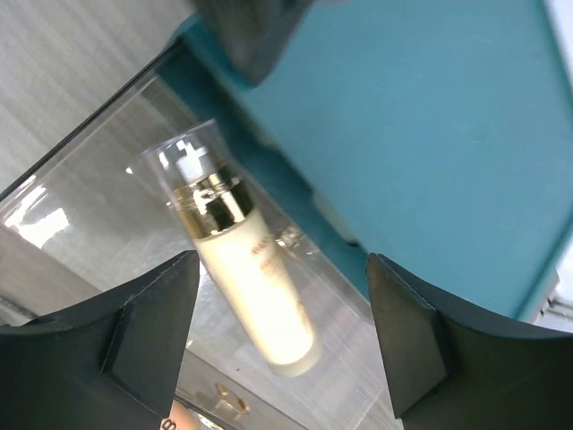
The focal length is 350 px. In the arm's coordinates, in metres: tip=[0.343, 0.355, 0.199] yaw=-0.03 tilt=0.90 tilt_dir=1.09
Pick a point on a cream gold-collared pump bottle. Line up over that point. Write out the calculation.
Cream gold-collared pump bottle: at (226, 226)
Going straight down, the gripper lands at: (238, 239)
Error right in the image ≈ -0.006 m
Error up in the image ≈ 0.008 m
Image right, in the arm's axes = (cos(yaw), sin(yaw)) = (cos(-0.03), sin(-0.03)) = (1.000, -0.030)
Image up, in the arm's axes = (-sin(yaw), cos(yaw)) = (0.030, 1.000)
Move = error right × image right + error up × image up = -0.006 × (1.000, -0.030) + 0.008 × (0.030, 1.000) = (-0.006, 0.008) m
New position = tip + move = (0.343, 0.355) + (-0.006, 0.008) = (0.337, 0.363) m
Length of the move = √((-0.006)² + 0.008²) = 0.010 m
Lined up to begin with (within 0.02 m)? 0.010 < 0.02, so yes
